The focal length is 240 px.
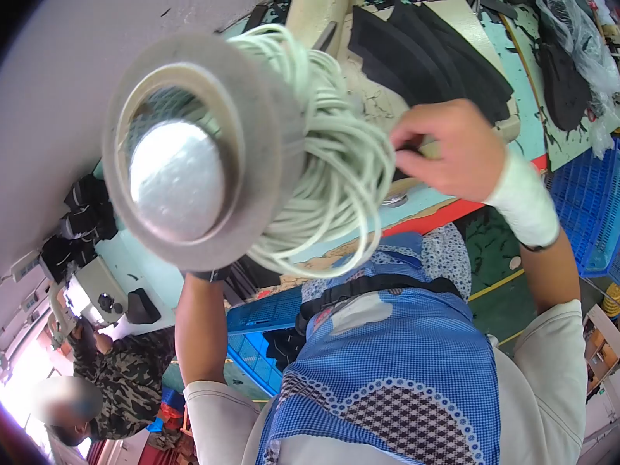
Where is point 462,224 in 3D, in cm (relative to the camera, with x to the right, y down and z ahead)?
(88.7, -4.0, 118.6)

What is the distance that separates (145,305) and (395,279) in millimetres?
737

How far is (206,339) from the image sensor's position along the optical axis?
9.54 inches

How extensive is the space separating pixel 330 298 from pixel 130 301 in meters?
0.685

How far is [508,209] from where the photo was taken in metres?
0.139

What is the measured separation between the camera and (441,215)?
41.2 centimetres

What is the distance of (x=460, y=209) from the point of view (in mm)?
410

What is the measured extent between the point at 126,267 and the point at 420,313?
0.802m

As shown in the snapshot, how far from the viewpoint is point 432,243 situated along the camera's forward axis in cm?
36.3

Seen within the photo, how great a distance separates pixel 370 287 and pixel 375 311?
0.137 feet

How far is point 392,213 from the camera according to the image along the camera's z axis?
0.415 metres

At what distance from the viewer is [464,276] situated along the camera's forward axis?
0.335 meters

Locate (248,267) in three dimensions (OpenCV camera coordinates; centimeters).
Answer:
(-13.1, 7.5, 48.8)

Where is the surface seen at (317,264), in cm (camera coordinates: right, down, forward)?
(1.4, 6.4, 47.6)

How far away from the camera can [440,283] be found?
316mm

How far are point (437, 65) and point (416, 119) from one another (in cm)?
9.8

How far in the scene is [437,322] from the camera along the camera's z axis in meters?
0.233
